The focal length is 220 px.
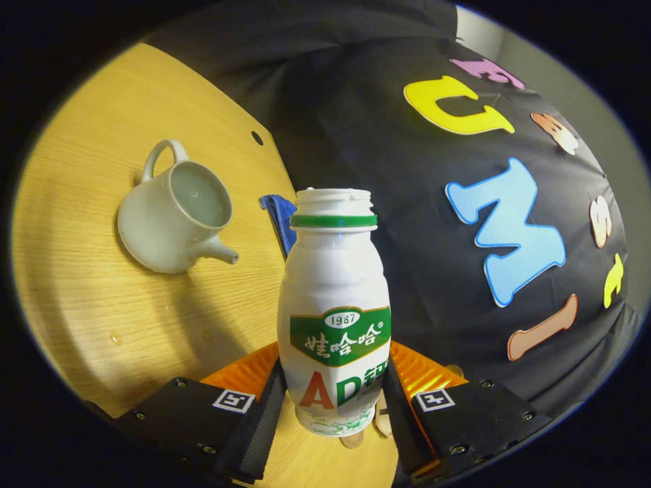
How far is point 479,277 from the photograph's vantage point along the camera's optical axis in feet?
1.398

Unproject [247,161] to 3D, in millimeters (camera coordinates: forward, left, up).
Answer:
(435, 179, 212)

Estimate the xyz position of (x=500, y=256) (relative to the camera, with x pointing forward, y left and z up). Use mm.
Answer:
(407, -435, -32)

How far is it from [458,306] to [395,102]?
0.670 m

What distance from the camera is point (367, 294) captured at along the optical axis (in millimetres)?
81

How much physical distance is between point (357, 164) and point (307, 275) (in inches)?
20.52

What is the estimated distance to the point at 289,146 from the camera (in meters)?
0.591

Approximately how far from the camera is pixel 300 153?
1.918 ft

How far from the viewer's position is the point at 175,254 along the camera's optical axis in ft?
0.438

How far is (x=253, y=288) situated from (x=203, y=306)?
0.088 meters

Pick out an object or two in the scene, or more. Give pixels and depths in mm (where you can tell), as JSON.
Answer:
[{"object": "light wooden table", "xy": [101, 298]}, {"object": "small white ceramic teapot", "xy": [177, 207], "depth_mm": 111}, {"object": "green neck ring", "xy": [334, 221]}]

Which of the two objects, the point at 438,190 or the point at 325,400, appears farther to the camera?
the point at 438,190

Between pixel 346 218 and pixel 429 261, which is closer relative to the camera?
pixel 346 218

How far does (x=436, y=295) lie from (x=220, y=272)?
0.469 m

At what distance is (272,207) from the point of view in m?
0.413

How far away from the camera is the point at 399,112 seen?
0.490 m

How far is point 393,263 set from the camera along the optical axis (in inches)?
19.63

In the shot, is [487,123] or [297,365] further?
[487,123]
